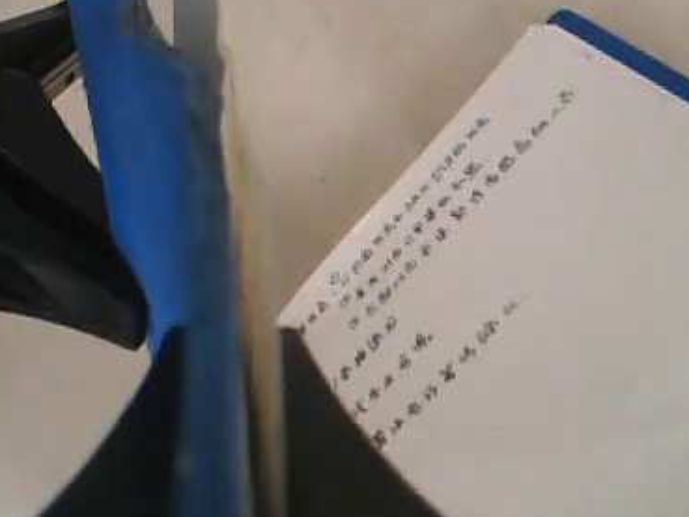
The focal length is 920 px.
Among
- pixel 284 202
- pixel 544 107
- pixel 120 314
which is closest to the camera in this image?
pixel 120 314

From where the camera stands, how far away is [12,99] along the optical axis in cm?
21.6

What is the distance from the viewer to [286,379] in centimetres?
10.1

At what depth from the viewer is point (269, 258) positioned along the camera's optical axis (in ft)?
1.015

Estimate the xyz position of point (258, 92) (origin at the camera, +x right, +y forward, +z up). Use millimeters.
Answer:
(-31, 335, 61)

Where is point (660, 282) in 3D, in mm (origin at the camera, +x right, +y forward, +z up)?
(68, 211, -5)

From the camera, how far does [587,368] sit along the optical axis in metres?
0.219

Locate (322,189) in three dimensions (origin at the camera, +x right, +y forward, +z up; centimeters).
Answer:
(-0.7, 29.8, 2.2)

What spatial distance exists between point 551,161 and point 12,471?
0.923ft

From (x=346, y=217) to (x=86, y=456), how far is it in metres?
0.152

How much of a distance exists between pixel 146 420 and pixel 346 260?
0.590 ft

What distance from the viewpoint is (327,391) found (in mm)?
100

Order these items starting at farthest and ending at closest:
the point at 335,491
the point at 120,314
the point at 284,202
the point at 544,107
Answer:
the point at 284,202
the point at 544,107
the point at 120,314
the point at 335,491

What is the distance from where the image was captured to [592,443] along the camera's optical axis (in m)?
0.216

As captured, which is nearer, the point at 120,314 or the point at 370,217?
the point at 120,314

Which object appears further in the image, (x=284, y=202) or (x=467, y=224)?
(x=284, y=202)

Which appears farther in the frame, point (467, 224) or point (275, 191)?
point (275, 191)

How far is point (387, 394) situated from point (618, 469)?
2.44 inches

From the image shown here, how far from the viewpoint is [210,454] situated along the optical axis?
8.7 cm

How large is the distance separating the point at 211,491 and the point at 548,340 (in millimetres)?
157

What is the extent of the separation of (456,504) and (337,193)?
10.2cm

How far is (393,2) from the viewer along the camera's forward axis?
0.962ft

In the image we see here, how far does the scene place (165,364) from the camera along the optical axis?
10.4 centimetres
